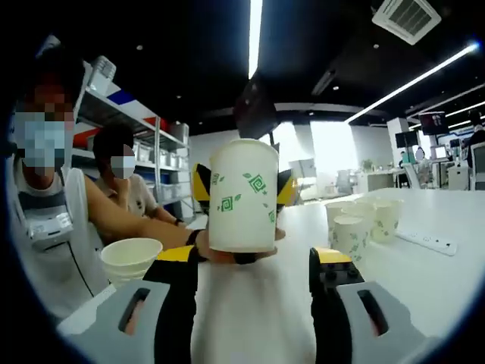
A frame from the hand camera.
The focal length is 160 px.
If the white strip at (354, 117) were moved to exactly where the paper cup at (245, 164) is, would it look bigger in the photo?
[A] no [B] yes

B

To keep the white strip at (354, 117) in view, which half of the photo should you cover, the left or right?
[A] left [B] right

A

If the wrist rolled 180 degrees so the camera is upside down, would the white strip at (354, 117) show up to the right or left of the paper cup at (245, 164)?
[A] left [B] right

A

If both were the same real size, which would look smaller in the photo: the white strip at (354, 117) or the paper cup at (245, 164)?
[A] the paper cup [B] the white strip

B

